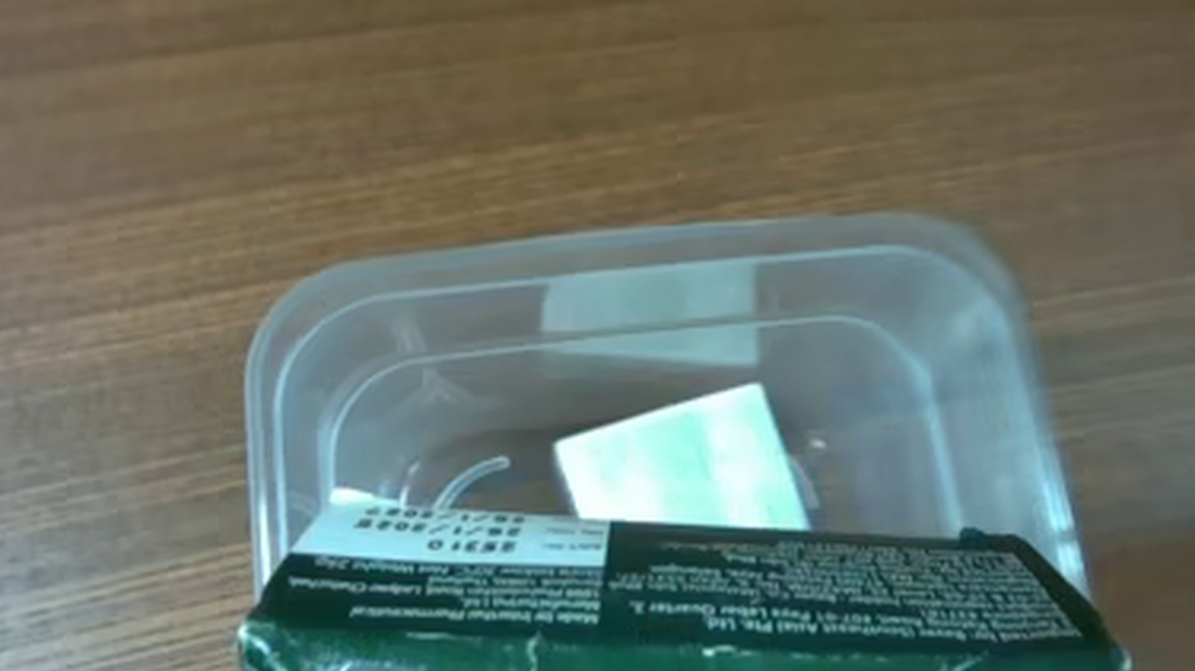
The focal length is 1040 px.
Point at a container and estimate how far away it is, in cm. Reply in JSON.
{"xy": [497, 329], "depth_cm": 17.9}
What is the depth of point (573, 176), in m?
0.287
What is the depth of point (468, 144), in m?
0.285
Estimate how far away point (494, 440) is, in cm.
26.5
